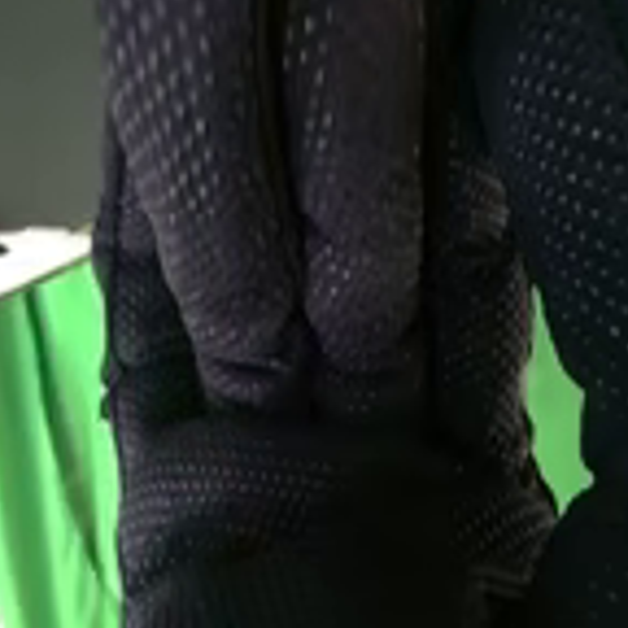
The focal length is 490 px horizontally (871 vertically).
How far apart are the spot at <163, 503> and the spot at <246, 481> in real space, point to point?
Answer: 16 millimeters
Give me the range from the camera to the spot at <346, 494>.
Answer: 85 millimeters
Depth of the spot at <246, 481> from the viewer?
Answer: 83 millimeters
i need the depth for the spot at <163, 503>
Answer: 87 millimeters
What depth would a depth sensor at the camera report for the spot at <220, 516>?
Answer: 83 millimeters
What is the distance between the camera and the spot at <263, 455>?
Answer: 83 millimeters
